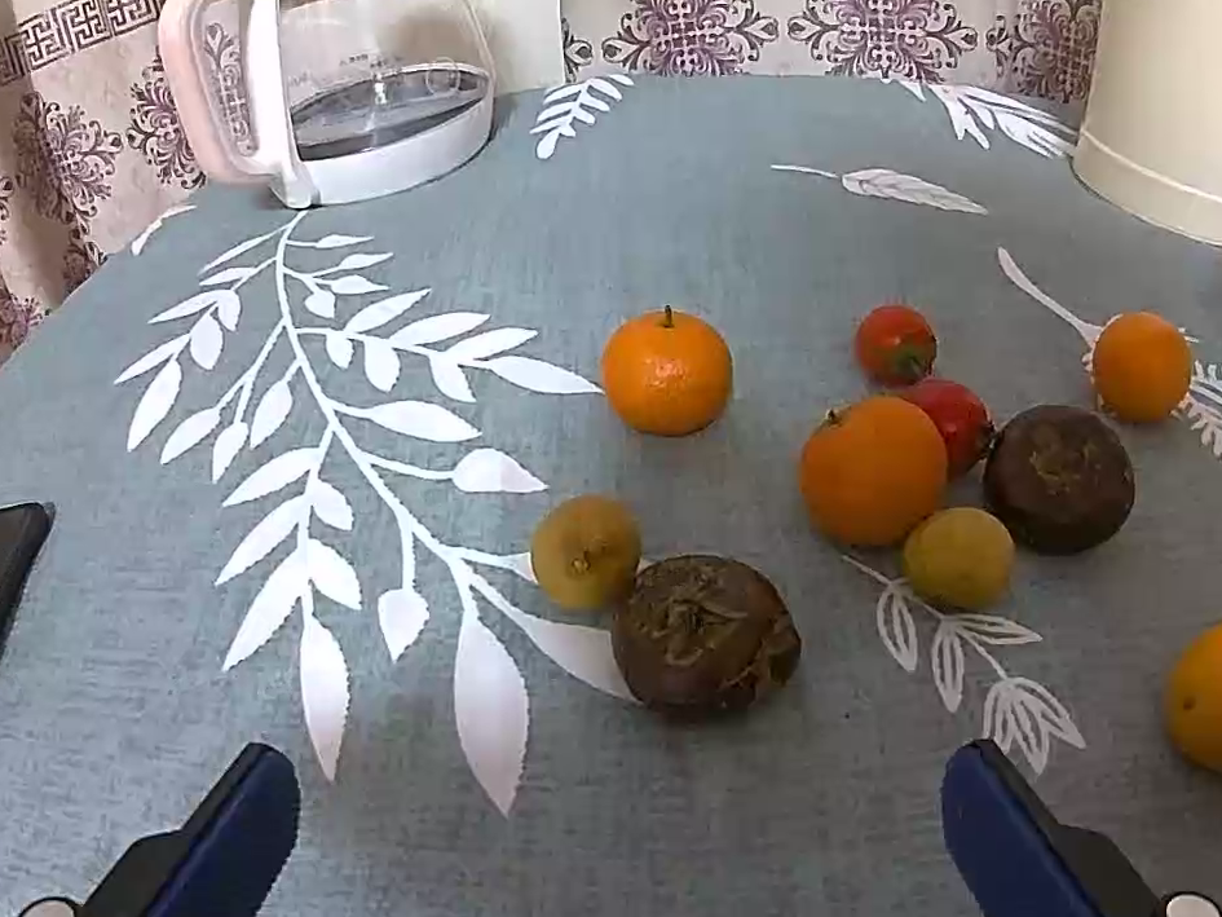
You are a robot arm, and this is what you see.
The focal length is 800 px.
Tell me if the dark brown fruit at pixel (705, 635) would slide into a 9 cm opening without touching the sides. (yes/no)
yes

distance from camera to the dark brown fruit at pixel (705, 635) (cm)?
approx. 16.6 cm

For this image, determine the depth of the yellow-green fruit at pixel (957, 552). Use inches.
approx. 7.1 in

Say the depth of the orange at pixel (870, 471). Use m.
approx. 0.190 m

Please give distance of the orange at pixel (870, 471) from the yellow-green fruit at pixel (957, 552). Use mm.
approx. 30 mm

